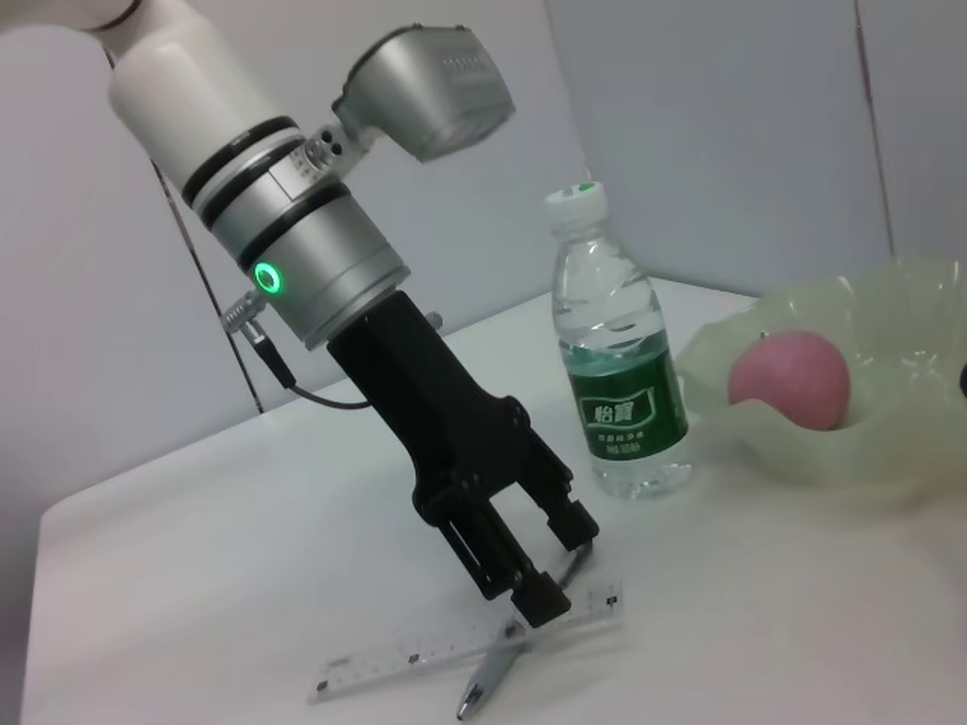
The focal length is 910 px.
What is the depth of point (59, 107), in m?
0.765
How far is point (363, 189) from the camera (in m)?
0.884
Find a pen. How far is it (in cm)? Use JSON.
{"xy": [506, 662], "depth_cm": 41.8}
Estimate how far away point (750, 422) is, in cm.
47.4
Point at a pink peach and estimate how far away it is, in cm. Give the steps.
Pixel: (786, 379)
Opposite edges: (741, 356), (849, 393)
Span in pixels = √((849 - 741)² + (393 - 356)²) = 114 px
Real span ≈ 6.2 cm
Distance = focal length × real span / span in pixels = 910 × 6.2 / 114 = 49.5 cm
